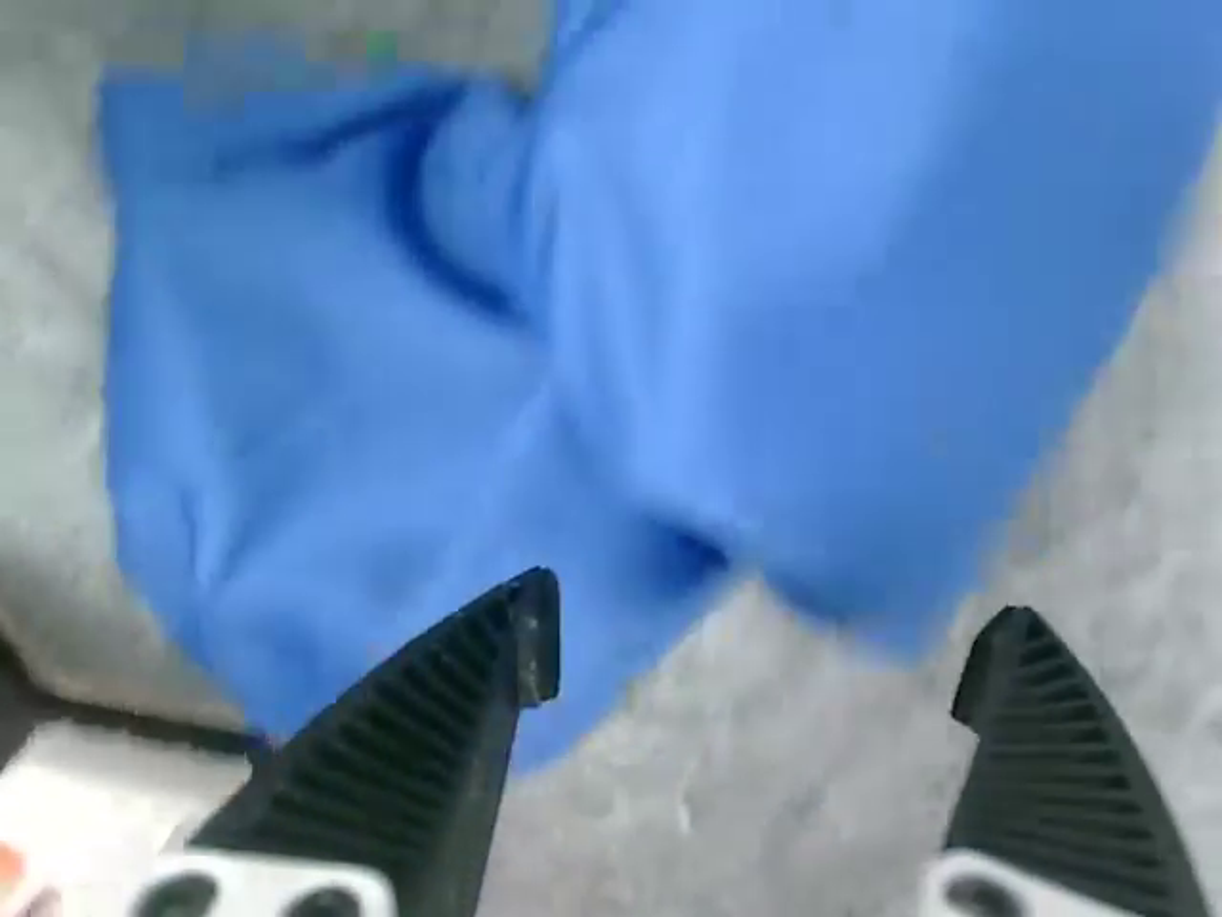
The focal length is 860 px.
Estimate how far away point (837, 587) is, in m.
0.206
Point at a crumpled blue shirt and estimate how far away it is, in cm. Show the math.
Position in the image: (575, 287)
Endpoints: (107, 384), (1087, 384)
Span in the image = 1087 − 107 = 980 px
Physical span ≈ 20.9 cm
Distance = focal length × physical span ÷ span in the image = 860 × 20.9 ÷ 980 = 18.3 cm
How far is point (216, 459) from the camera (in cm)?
19.3
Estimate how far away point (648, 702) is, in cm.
22.2
